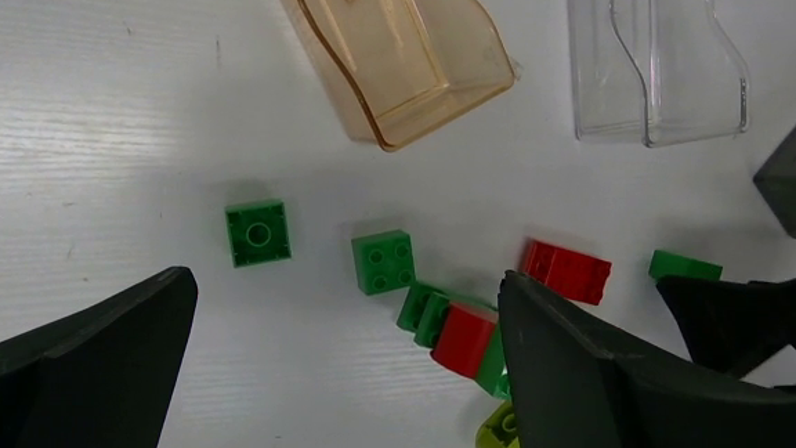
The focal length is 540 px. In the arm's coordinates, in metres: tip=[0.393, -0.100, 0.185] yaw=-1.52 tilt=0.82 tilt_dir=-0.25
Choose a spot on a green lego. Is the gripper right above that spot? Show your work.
Green lego: at (256, 224)
Going straight down, the gripper lands at: (263, 223)
Offset right in the picture: about -0.004 m
Offset up in the picture: about -0.001 m
Picture right, in the arm's axes = (cos(yaw), sin(yaw)) = (cos(-1.52), sin(-1.52)) = (0.051, -0.999)
Picture up, in the arm's axes = (-sin(yaw), cos(yaw)) = (0.999, 0.051)
Move = offset right * picture right + offset up * picture up = -0.004 * (0.051, -0.999) + (-0.001) * (0.999, 0.051) = (-0.001, 0.004) m
New position = tip + move = (0.393, -0.100) + (-0.001, 0.004) = (0.392, -0.096) m
Length of the move = sqrt((-0.001)^2 + 0.004^2) = 0.004 m
Lined up (within 0.02 m)? 0.004 < 0.02, so yes
